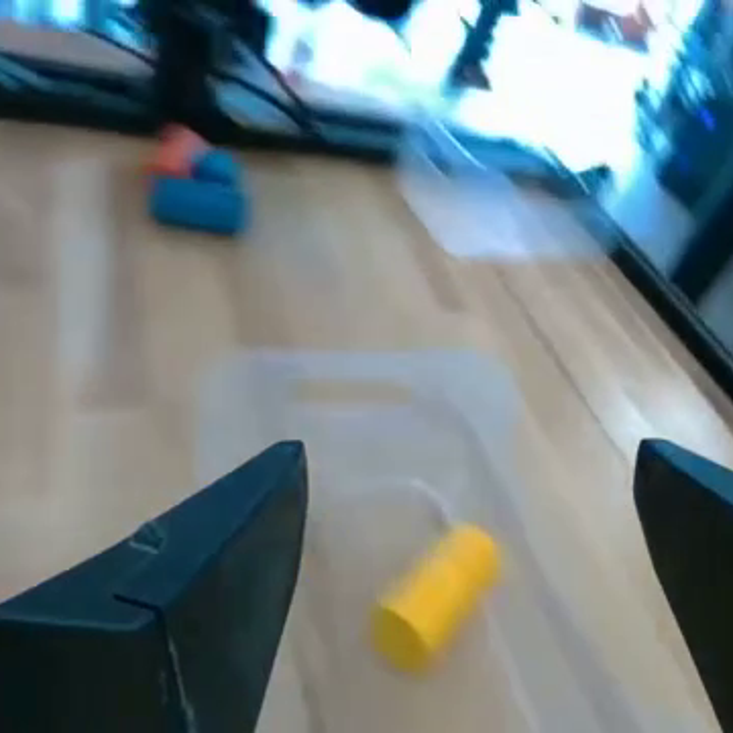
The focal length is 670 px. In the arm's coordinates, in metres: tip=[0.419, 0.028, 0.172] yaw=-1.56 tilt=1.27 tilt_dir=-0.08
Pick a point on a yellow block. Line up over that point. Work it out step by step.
Yellow block: at (438, 591)
Spot straight below the gripper: below the picture
Gap right in the picture ≈ 0.041 m
Gap up in the picture ≈ 0.079 m
Picture right, in the arm's axes = (cos(yaw), sin(yaw)) = (cos(-1.56), sin(-1.56)) = (0.011, -1.000)
Picture up, in the arm's axes = (-sin(yaw), cos(yaw)) = (1.000, 0.011)
Move = gap right × picture right + gap up × picture up = 0.041 × (0.011, -1.000) + 0.079 × (1.000, 0.011) = (0.079, -0.040) m
Target = tip + move = (0.419, 0.028) + (0.079, -0.040) = (0.498, -0.012) m
Length of the move = √(0.079² + (-0.040)²) = 0.089 m
Lined up before moving (within 0.02 m)? 0.089 ≥ 0.02, so no
